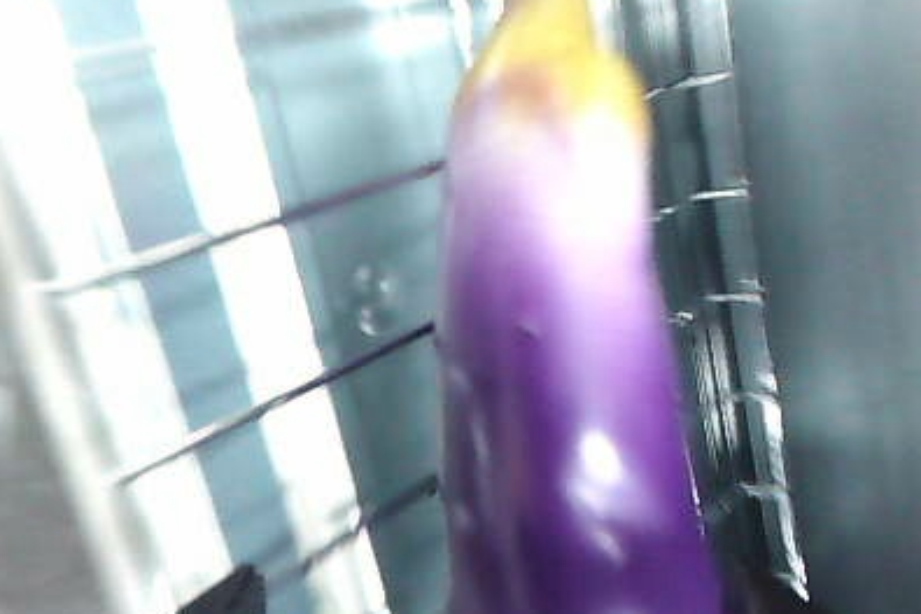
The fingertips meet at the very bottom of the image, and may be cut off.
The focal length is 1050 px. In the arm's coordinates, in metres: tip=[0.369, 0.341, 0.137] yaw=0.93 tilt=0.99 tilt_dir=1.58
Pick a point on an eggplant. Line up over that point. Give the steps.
Eggplant: pixel (579, 489)
Going straight down, the gripper lands at: (500, 597)
Gap right in the image ≈ 0.003 m
Gap up in the image ≈ 0.013 m
Image right, in the arm's axes = (cos(yaw), sin(yaw)) = (cos(0.93), sin(0.93)) = (0.598, 0.802)
Image up, in the arm's axes = (-sin(yaw), cos(yaw)) = (-0.802, 0.598)
Move = gap right × image right + gap up × image up = 0.003 × (0.598, 0.802) + 0.013 × (-0.802, 0.598) = (-0.009, 0.010) m
New position = tip + move = (0.369, 0.341) + (-0.009, 0.010) = (0.360, 0.351) m
Length of the move = √((-0.009)² + 0.010²) = 0.013 m
Lined up before the move (within 0.02 m)? 0.013 < 0.02, so yes
